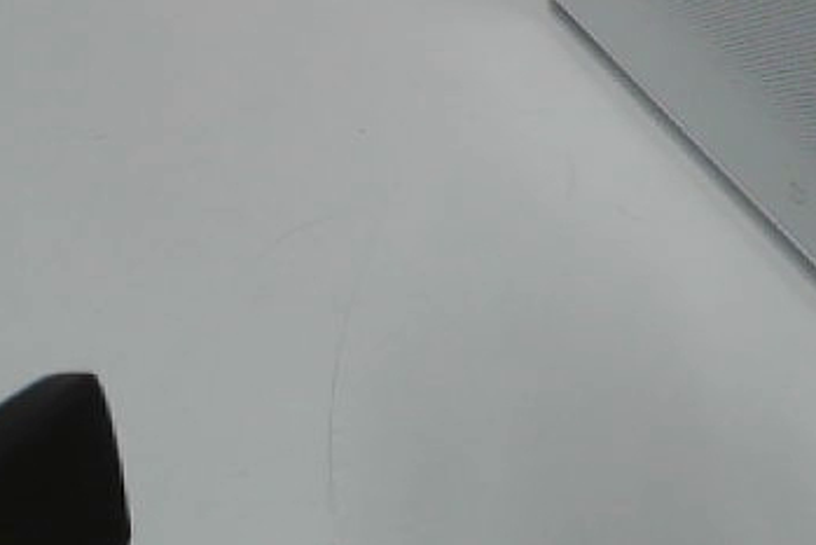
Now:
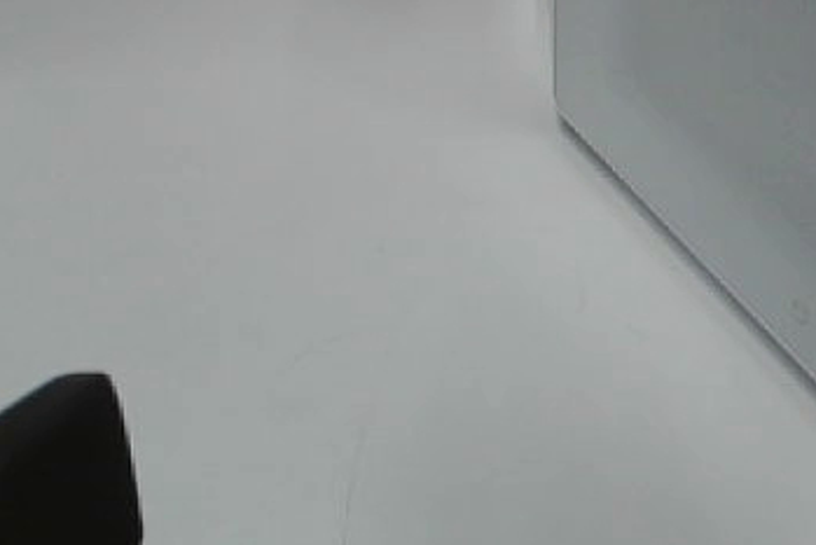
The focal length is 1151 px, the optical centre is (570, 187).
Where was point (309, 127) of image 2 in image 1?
[290, 10]
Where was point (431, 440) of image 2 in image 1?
[422, 328]
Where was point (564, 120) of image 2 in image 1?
[555, 2]
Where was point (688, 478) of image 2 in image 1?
[684, 364]
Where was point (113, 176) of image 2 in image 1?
[87, 61]
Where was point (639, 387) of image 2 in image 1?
[634, 274]
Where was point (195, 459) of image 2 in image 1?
[180, 347]
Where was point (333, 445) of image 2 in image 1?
[321, 333]
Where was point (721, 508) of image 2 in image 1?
[717, 394]
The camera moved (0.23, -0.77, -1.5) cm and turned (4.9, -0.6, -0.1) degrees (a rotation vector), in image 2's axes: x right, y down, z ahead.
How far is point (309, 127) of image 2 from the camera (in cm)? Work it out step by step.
In image 1: (290, 10)
Lens distortion: small
Corrected for the turn = (290, 10) rotated by (-4.9, 0.6, 0.1) degrees = (306, 110)
Parallax in y = 110 - 127 = -17 px
Pixels from centre = 110 - 187 = -77 px
Depth = (focal length × move down - pixels from centre × move ahead) / parallax = (1151 × (-0.77) - (-77) × (-1.5)) / (-17) = (-886.27 - 115.5) / (-17) = -1001.77 / (-17) = 58.9 cm
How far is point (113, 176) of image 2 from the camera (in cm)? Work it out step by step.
In image 1: (87, 61)
Lens distortion: small
Corrected for the turn = (87, 61) rotated by (-4.9, 0.6, 0.1) degrees = (104, 159)
Parallax in y = 159 - 176 = -17 px
Pixels from centre = 159 - 187 = -28 px
Depth = (focal length × move down - pixels from centre × move ahead) / parallax = (1151 × (-0.77) - (-28) × (-1.5)) / (-17) = (-886.27 - 42) / (-17) = -928.27 / (-17) = 54.6 cm
